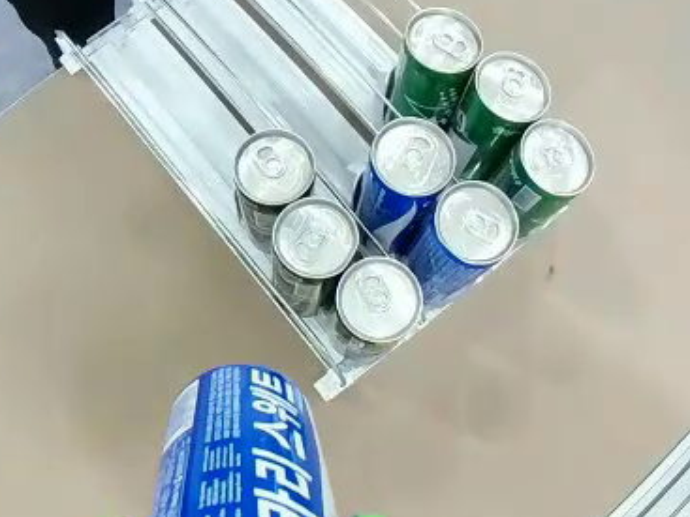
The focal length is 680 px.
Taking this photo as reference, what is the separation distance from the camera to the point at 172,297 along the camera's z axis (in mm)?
516

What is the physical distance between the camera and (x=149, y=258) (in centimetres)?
52.2

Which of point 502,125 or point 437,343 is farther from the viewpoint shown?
point 437,343

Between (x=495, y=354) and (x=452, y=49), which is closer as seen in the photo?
(x=452, y=49)

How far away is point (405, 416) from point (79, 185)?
0.325m

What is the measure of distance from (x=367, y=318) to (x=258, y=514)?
0.277m

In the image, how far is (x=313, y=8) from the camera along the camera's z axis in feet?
1.917

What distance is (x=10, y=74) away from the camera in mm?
1499

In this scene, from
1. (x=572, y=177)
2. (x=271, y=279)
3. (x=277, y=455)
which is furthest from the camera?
(x=271, y=279)

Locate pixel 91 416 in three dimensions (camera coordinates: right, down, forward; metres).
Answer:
(-0.196, 0.121, 0.488)

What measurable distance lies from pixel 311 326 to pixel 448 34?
233 millimetres

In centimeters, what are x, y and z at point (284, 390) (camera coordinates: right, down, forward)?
(-1.7, 3.7, 18.8)

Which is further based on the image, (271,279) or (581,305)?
(581,305)

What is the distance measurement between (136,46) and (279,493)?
518 mm

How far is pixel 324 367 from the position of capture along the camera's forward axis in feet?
1.686

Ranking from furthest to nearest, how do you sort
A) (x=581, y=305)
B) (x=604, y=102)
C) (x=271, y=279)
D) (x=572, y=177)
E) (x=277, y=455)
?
(x=604, y=102), (x=581, y=305), (x=271, y=279), (x=572, y=177), (x=277, y=455)

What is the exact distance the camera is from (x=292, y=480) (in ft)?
0.462

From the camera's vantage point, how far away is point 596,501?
0.505 metres

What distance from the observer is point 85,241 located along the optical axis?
1.712 ft

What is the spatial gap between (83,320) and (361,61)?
0.320 metres

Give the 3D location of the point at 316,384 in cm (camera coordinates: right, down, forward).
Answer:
(-2.1, 9.5, 50.6)

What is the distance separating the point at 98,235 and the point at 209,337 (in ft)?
0.411

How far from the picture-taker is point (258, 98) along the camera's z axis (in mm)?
557
